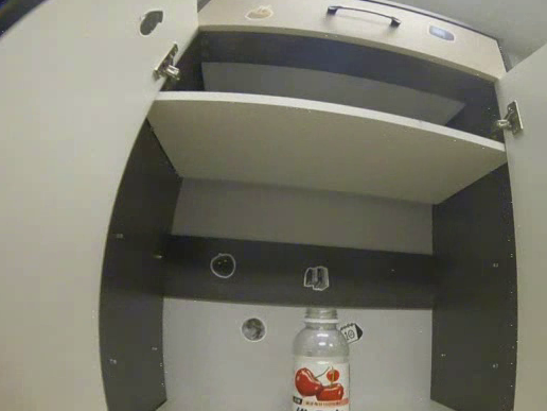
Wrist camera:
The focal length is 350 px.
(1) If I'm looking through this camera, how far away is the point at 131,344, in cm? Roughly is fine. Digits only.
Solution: 38
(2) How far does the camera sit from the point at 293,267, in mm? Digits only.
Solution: 552
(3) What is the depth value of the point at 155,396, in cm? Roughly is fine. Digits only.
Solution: 42
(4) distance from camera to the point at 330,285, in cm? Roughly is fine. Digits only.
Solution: 55
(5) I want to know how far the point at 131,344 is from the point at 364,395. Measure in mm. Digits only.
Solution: 395
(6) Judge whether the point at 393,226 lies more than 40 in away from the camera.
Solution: No.
